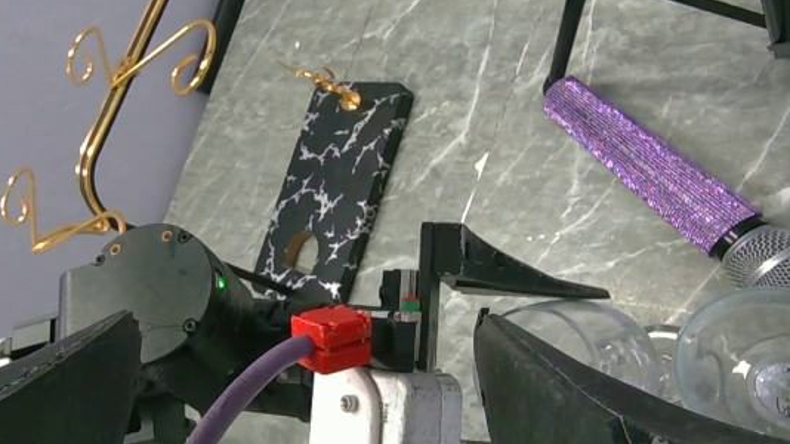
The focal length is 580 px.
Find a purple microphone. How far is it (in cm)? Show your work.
Location: (696, 203)
Endpoints: (654, 208), (689, 160)
Size in pixels = √((689 − 654)² + (208 − 160)²) = 59 px
Real size ≈ 3.9 cm
Depth = focal length × real size ÷ size in pixels = 580 × 3.9 ÷ 59 = 38.3 cm
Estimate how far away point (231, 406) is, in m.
0.154
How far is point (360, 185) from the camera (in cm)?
62.0
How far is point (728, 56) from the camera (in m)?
0.429
